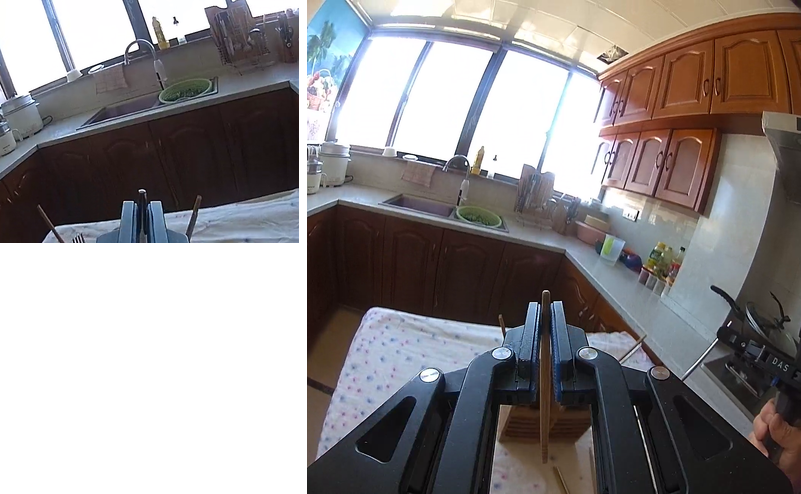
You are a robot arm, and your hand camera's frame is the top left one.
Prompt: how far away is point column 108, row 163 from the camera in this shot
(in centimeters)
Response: 151.5 centimeters.

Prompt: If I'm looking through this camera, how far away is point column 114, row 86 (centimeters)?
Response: 193.7 centimeters.

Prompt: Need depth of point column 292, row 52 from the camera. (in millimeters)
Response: 1440 millimeters.

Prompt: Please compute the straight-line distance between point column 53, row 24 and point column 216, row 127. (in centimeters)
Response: 158.9 centimeters.

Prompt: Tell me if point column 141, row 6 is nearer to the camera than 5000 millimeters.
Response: Yes.

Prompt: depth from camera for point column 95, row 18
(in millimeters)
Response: 2040 millimeters.

